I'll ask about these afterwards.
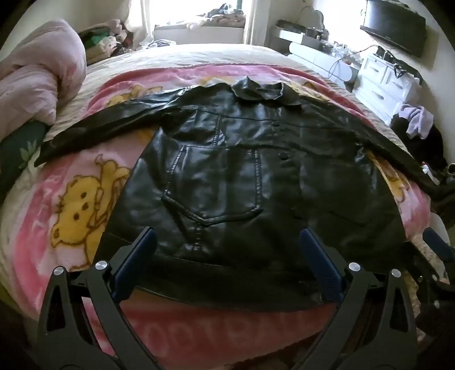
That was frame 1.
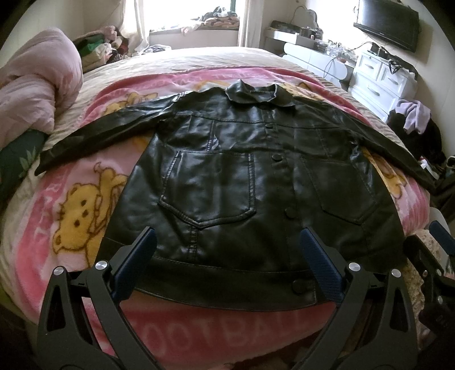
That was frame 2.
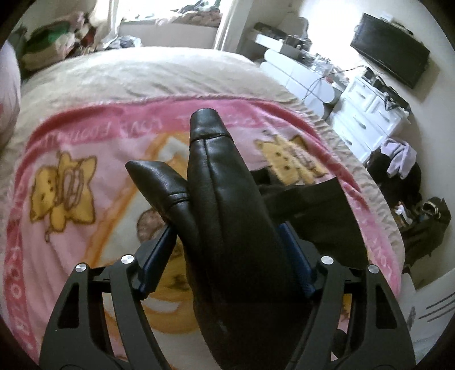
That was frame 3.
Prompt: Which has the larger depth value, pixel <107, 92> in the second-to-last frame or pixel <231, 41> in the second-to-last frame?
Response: pixel <231, 41> in the second-to-last frame

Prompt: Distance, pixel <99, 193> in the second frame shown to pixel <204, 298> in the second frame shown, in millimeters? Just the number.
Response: 228

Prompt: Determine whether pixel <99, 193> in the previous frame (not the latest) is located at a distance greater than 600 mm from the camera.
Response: No.

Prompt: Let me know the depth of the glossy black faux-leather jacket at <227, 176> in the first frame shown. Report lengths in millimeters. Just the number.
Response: 243

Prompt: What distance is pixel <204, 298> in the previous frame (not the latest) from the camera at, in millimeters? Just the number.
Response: 141

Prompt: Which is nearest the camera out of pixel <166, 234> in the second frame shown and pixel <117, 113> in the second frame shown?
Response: pixel <166, 234> in the second frame shown

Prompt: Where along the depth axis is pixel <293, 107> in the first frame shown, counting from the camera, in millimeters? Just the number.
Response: 413

